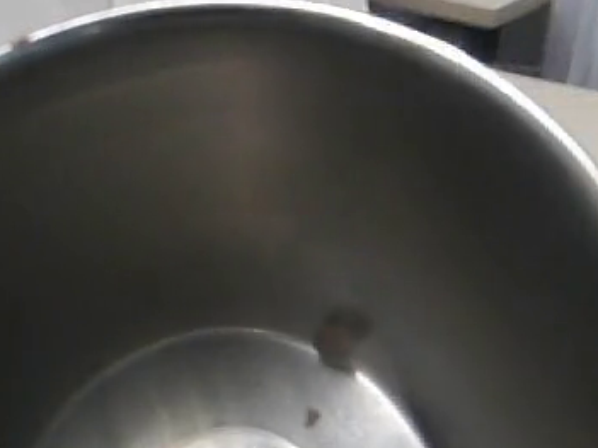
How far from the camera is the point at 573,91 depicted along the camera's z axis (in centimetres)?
69.8

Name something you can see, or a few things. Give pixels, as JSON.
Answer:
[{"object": "single kibble pellet", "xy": [339, 336]}]

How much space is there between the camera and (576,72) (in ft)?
2.79

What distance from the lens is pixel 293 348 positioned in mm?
116

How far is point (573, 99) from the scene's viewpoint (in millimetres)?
685

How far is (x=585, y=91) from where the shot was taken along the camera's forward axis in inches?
27.44

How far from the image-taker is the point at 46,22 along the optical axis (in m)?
0.56
